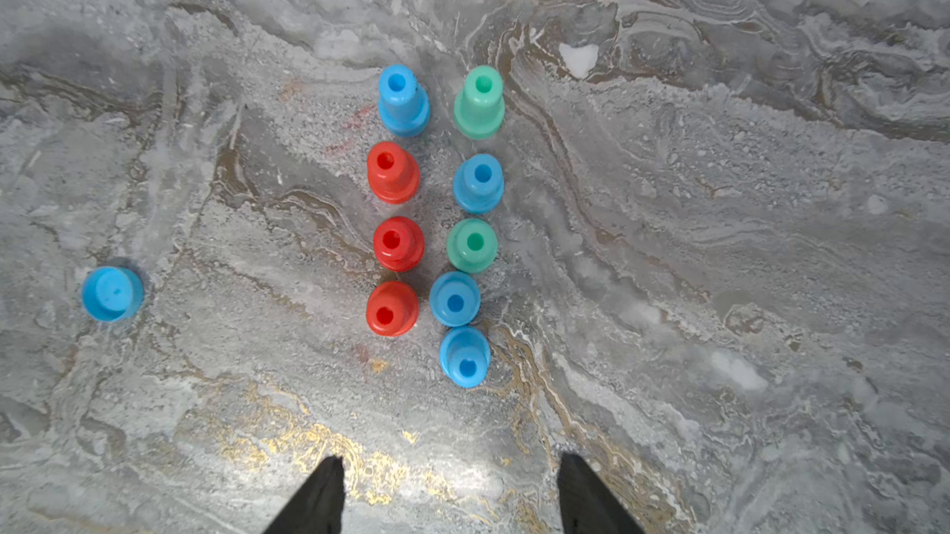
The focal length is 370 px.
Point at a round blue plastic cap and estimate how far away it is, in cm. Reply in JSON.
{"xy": [111, 295], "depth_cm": 19.2}
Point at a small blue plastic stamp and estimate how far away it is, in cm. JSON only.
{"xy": [480, 178], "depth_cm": 17.1}
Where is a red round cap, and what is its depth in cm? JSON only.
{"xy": [391, 302], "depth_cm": 16.4}
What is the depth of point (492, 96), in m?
0.166
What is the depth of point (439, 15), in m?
0.201
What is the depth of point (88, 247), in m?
0.197
